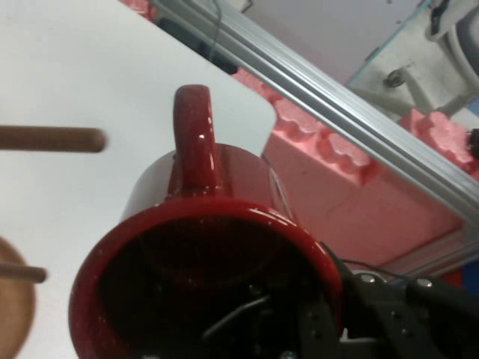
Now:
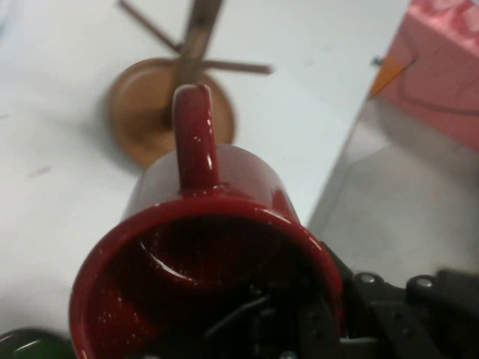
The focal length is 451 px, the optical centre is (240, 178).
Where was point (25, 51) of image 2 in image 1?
out of view
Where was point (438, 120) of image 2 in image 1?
hidden
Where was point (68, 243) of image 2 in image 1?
out of view
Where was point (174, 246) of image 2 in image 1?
moved
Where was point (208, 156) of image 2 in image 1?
moved
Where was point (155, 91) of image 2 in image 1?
out of view
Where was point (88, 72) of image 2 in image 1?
out of view
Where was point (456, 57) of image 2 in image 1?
[324, 179]
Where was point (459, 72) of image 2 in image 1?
[328, 192]
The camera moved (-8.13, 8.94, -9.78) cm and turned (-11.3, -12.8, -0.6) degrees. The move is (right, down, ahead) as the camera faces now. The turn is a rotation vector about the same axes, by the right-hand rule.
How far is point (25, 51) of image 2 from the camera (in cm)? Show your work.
In image 1: out of view, so can't triangulate
Depth by eye ~ 49.4 cm
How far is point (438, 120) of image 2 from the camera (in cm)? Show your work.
In image 1: hidden, so can't triangulate
Depth by eye ~ 136.7 cm
